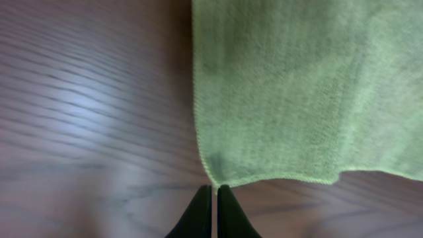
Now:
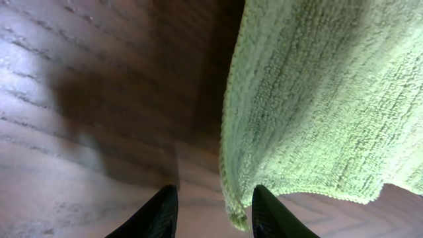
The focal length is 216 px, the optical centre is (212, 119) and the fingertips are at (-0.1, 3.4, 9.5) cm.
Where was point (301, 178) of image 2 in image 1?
[274, 168]
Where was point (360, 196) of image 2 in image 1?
[323, 178]
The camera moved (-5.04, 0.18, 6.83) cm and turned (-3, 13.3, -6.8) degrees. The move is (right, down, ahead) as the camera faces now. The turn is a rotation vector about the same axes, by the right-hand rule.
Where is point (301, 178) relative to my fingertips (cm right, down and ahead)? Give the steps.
Match in image 1: (274, 168)
Lens distortion: small
Corrected for the turn = (274, 168) rotated by (3, -13.3, 6.8) degrees = (217, 158)
Parallax in x = 217 − 301 = -84 px
Pixels from centre = 217 − 212 = 5 px
Depth = (focal length × move right − pixels from centre × move ahead) ÷ parallax = (216 × (-5.04) − 5 × 6.83) ÷ (-84) = (-1088.64 − 34.15) ÷ (-84) = -1122.79 ÷ (-84) = 13.4 cm
Right of the camera = (x − centre x) × depth ÷ focal length = (301 − 212) × 13.4 ÷ 216 = 5.5 cm
Down from the camera = (y − centre y) × depth ÷ focal length = (178 − 119) × 13.4 ÷ 216 = 3.7 cm
From the fingertips = (right, down, depth) − fingertips = (5.5, 3.7, 13.4) − (-0.1, 3.4, 9.5) = (5.6, 0.3, 3.9) cm
Would closing now pinch that exact spot? no
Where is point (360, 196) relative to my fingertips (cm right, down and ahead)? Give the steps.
Match in image 1: (323, 178)
Lens distortion: small
Corrected for the turn = (323, 178) rotated by (3, -13.3, 6.8) degrees = (258, 170)
Parallax in x = 258 − 360 = -102 px
Pixels from centre = 258 − 212 = 46 px
Depth = (focal length × move right − pixels from centre × move ahead) ÷ parallax = (216 × (-5.04) − 46 × 6.83) ÷ (-102) = (-1088.64 − 314.18) ÷ (-102) = -1402.82 ÷ (-102) = 13.8 cm
Right of the camera ≈ 9.7 cm
Down from the camera ≈ 4.9 cm
From the fingertips = (right, down, depth) − fingertips = (9.7, 4.9, 13.8) − (-0.1, 3.4, 9.5) = (9.8, 1.5, 4.3) cm
Would closing now pinch that exact spot? no
